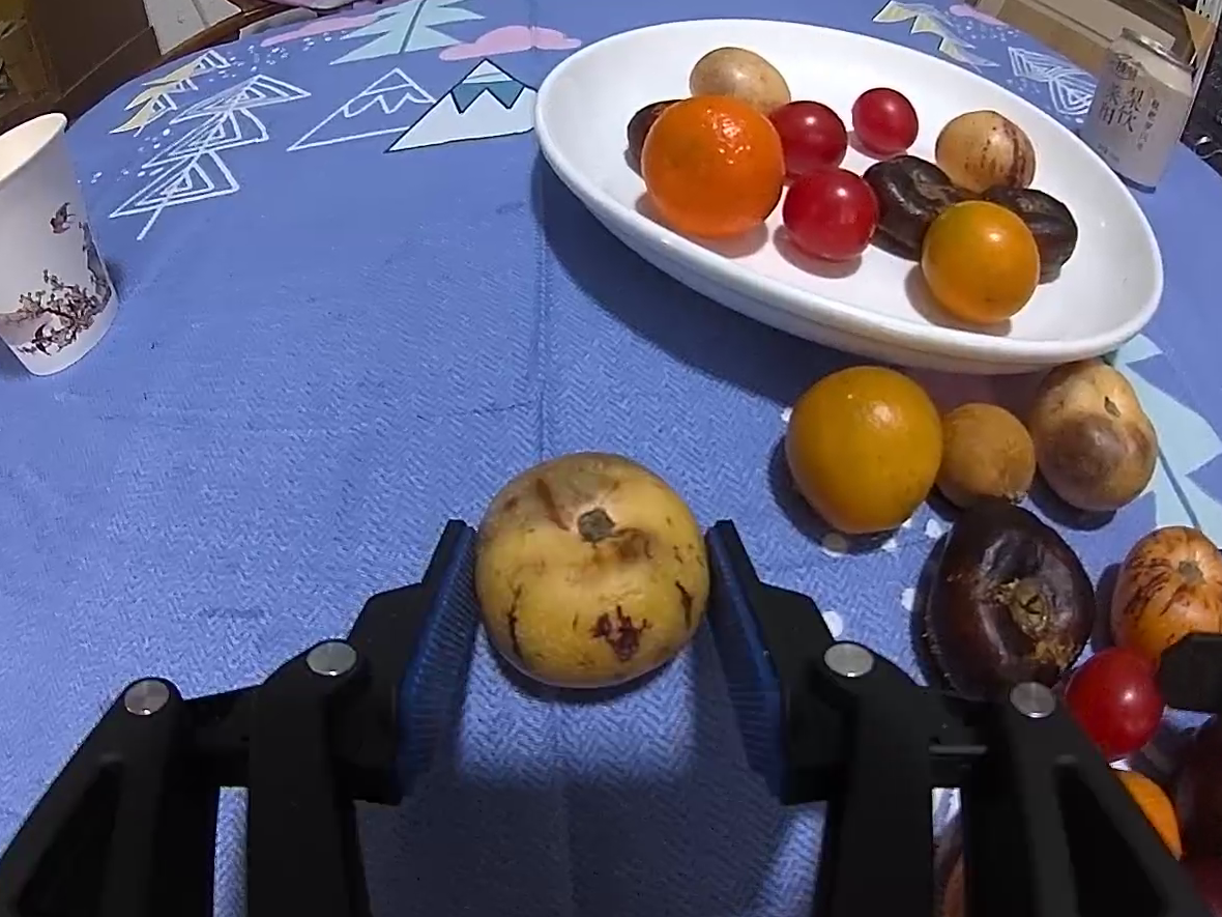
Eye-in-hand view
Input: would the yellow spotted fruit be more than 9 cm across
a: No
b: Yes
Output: a
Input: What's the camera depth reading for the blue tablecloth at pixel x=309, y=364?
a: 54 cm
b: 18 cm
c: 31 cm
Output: b
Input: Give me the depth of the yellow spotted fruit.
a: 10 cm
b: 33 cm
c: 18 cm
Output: a
